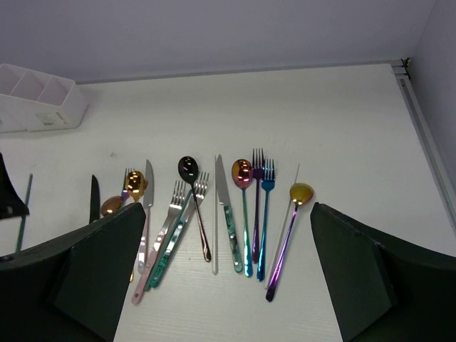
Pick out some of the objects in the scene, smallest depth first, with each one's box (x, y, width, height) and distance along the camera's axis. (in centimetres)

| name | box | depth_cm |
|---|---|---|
| fork with green handle | [145, 172, 64, 119] | 43.7 |
| knife with green handle | [147, 197, 48, 91] | 43.8 |
| spoon with teal handle | [266, 183, 48, 119] | 46.7 |
| spoon with teal handle | [232, 159, 21, 118] | 50.6 |
| blue fork | [256, 159, 19, 122] | 50.7 |
| knife with green handle | [215, 155, 28, 118] | 51.1 |
| black spoon | [178, 156, 34, 106] | 53.2 |
| black knife | [89, 175, 11, 49] | 53.7 |
| purple fork | [252, 148, 12, 116] | 54.3 |
| blue fork | [120, 168, 14, 39] | 54.3 |
| white plastic cutlery holder | [0, 64, 88, 69] | 61.6 |

